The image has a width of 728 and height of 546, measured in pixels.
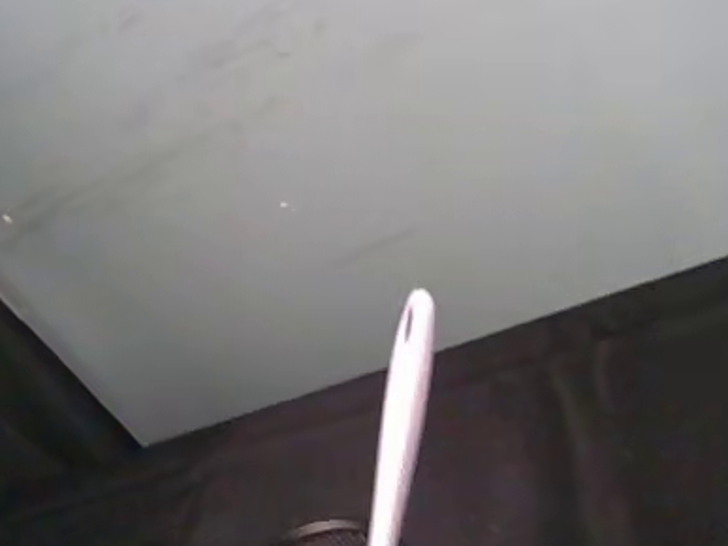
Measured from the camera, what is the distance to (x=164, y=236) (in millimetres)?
853

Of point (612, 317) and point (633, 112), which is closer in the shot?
point (612, 317)

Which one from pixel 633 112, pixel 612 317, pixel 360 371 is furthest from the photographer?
pixel 360 371

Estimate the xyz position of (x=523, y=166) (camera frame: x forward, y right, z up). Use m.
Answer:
(0.749, 0.155, 0.103)

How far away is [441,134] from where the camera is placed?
0.742 meters

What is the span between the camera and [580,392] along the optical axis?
40.3 cm

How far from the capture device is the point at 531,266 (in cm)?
80.9

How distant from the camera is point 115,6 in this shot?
28.13 inches

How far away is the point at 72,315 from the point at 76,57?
0.350 m

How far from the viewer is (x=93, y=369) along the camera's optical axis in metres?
0.990

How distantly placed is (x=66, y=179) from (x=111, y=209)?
6.1 cm

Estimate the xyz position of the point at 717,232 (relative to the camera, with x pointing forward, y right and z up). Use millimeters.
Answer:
(761, 346, 39)

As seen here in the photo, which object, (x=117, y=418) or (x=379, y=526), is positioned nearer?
(x=379, y=526)

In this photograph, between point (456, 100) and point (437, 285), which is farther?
point (437, 285)

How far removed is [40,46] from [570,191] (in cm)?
55.8

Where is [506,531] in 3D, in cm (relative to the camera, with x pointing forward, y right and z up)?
(35.6, 6.8, -12.4)

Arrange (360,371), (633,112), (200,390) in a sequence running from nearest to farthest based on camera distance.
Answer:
1. (633,112)
2. (360,371)
3. (200,390)

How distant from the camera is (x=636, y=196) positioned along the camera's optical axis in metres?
0.752

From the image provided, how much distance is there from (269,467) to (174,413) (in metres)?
0.565

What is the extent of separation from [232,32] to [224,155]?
12.9cm

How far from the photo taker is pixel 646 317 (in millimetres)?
424

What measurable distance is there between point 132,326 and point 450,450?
625 millimetres

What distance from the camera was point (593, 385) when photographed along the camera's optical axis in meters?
0.403
